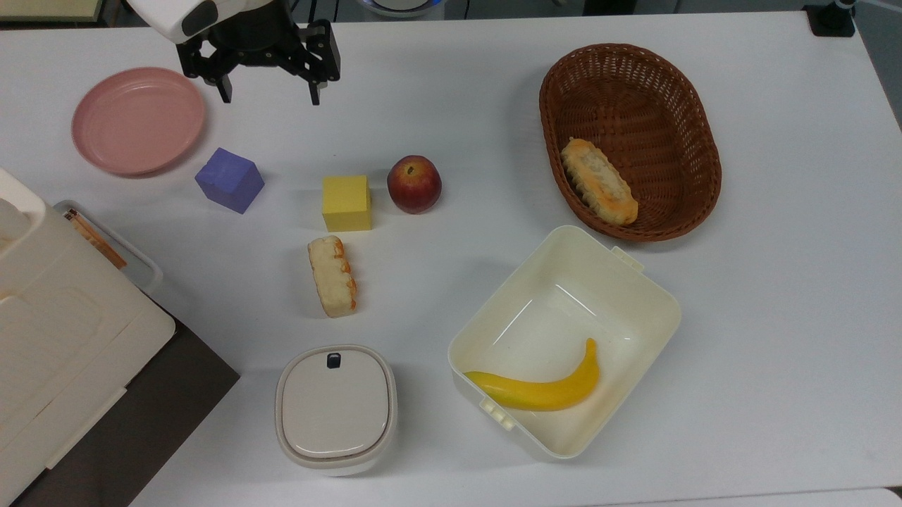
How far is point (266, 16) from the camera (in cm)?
53.2
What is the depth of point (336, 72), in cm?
62.7
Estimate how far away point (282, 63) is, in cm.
60.4
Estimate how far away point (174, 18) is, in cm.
46.8
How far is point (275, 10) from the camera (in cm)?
53.6
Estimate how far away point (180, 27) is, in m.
0.48
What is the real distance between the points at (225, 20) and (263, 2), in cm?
3.4
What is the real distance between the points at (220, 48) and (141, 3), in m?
0.12
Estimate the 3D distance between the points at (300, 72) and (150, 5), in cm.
16.8
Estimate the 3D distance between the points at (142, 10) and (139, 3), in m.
0.005
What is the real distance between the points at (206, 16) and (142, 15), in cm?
4.6
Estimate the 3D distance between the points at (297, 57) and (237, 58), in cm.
5.8
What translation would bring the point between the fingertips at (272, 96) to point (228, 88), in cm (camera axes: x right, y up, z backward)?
-4.2, 0.5, 1.4
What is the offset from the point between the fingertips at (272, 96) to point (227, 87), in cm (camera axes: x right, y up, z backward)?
-4.3, 0.5, 1.4
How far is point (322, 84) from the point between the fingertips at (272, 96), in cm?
6.2
